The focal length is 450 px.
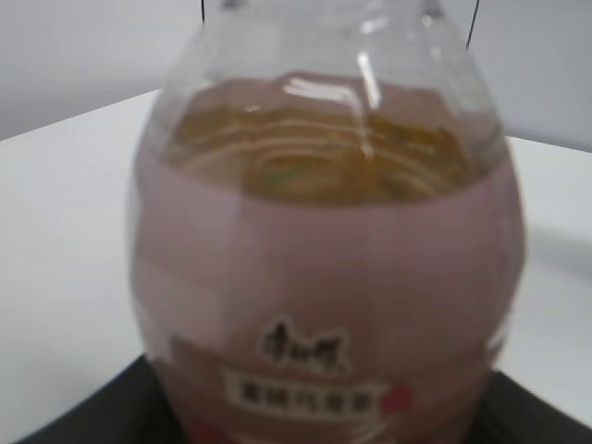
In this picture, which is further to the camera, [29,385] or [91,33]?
[91,33]

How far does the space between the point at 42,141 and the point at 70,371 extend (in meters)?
0.314

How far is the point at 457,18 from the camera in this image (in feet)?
1.784

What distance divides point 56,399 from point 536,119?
0.547m

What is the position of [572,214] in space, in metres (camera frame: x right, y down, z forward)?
(0.240, 0.006, 0.400)

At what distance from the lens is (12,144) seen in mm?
461

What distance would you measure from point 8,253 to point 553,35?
1.808 feet

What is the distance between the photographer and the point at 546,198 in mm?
422

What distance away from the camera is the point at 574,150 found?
52.5 centimetres

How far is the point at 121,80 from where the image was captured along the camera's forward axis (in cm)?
65.5

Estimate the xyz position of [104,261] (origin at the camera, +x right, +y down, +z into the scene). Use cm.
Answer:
(-13.2, 3.7, 31.5)

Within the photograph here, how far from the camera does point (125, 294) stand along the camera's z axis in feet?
0.947

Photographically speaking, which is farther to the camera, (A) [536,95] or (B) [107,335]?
(A) [536,95]

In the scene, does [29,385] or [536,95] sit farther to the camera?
[536,95]

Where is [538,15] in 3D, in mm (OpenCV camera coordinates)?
(261, -206, 494)

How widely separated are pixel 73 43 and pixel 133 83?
0.339ft

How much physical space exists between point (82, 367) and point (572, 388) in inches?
10.11

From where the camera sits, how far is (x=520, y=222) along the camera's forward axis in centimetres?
39.4

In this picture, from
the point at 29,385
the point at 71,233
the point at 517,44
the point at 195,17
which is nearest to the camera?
the point at 29,385

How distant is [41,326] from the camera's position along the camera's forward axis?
26.1 centimetres

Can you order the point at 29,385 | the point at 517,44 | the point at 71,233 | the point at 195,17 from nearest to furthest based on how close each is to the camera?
the point at 29,385 → the point at 71,233 → the point at 517,44 → the point at 195,17

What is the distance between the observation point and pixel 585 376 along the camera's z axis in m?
0.249

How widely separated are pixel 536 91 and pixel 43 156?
534 mm
